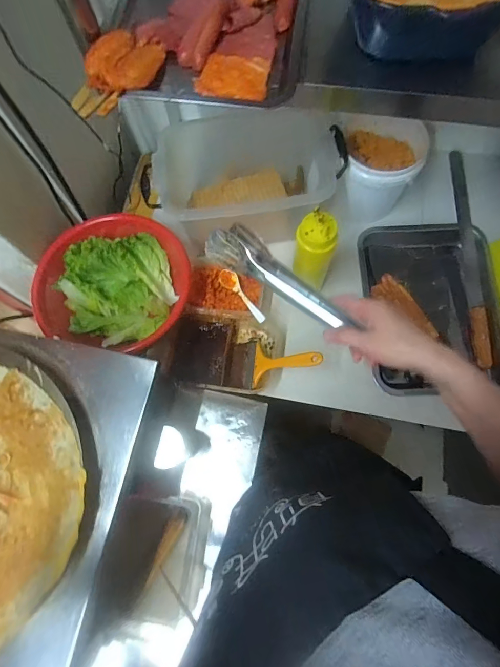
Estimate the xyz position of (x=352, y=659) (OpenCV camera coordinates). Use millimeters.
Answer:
(54, 171, 189)

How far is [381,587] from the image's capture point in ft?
0.668

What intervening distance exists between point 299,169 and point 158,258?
0.376 m

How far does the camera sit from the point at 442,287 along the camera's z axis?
2.445 feet

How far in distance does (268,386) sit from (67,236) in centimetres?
48.3

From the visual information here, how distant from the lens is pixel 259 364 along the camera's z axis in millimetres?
656

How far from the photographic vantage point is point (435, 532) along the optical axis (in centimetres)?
21.0

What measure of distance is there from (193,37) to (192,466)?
659 millimetres

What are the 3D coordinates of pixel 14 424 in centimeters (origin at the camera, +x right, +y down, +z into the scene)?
(-31.2, 12.1, 47.5)

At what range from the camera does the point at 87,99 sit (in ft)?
1.423

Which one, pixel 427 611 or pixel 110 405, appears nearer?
pixel 427 611

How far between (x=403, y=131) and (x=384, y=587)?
0.765m

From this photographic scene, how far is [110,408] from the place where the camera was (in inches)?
19.86

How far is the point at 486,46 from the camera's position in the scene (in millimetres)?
458

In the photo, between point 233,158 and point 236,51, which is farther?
point 233,158

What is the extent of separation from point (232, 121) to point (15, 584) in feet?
2.908

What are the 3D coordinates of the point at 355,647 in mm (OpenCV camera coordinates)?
(56, 167, 191)

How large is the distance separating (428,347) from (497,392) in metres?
0.073

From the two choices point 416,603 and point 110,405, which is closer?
point 416,603

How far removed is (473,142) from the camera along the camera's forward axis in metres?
0.822

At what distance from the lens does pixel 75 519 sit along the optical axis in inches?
17.17

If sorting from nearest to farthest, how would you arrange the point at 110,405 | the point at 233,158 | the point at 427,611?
the point at 427,611, the point at 110,405, the point at 233,158

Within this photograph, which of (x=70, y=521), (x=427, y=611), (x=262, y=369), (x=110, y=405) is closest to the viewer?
(x=427, y=611)
